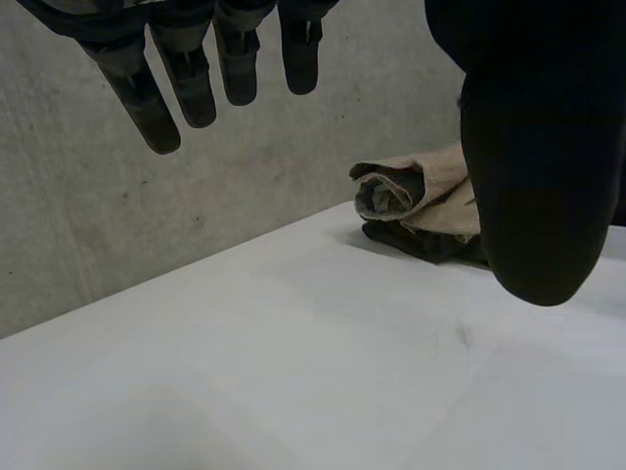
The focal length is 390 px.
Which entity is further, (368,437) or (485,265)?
(485,265)

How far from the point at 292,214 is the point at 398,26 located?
1.982 ft

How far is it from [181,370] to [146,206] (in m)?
0.343

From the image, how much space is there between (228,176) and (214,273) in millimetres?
205

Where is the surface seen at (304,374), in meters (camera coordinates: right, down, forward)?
(-0.009, 0.136, 0.382)

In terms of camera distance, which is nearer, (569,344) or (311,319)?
(569,344)

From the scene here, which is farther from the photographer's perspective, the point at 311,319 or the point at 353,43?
the point at 353,43

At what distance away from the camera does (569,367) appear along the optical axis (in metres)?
0.346

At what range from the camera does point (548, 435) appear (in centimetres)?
28.5

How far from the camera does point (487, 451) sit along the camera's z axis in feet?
0.911

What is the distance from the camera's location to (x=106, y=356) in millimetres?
460

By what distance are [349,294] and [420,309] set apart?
100 mm

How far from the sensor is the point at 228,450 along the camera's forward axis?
0.306 m

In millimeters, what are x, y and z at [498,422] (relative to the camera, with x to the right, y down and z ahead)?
(145, 145, 300)

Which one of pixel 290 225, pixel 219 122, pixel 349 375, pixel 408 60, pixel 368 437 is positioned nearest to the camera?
pixel 368 437

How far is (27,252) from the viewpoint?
548mm

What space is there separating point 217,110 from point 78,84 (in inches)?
8.98

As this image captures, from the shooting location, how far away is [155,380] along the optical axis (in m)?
0.403

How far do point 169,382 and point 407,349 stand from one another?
0.249 meters

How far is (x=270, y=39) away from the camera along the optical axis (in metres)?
0.767

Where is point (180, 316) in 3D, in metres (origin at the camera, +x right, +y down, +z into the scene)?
(-0.184, 0.108, 0.529)

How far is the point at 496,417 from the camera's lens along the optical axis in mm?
304

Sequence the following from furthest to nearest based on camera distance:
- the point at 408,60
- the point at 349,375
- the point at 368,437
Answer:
the point at 408,60, the point at 349,375, the point at 368,437
